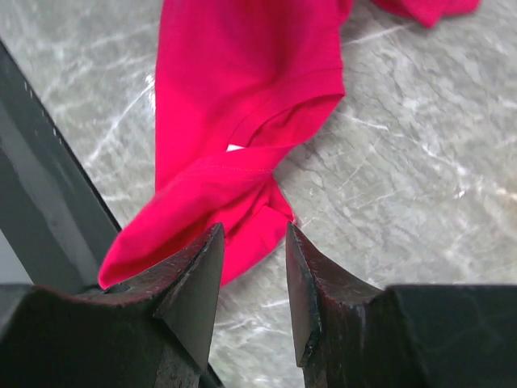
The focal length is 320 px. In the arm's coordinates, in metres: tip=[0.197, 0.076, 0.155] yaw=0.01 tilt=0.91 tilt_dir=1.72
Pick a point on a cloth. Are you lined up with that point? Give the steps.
Cloth: pixel (250, 69)
Spot straight below the gripper: (289, 216)
Gap right in the image ≈ -0.032 m
Gap up in the image ≈ 0.131 m
Image right, in the arm's axes = (cos(yaw), sin(yaw)) = (cos(0.01), sin(0.01)) = (1.000, 0.010)
Image up, in the arm's axes = (-sin(yaw), cos(yaw)) = (-0.010, 1.000)
Move = gap right × image right + gap up × image up = -0.032 × (1.000, 0.010) + 0.131 × (-0.010, 1.000) = (-0.033, 0.131) m
New position = tip + move = (0.197, 0.076) + (-0.033, 0.131) = (0.164, 0.207) m
Distance to move = √((-0.033)² + 0.131²) = 0.135 m
Lined up (within 0.02 m)? 0.135 ≥ 0.02, so no
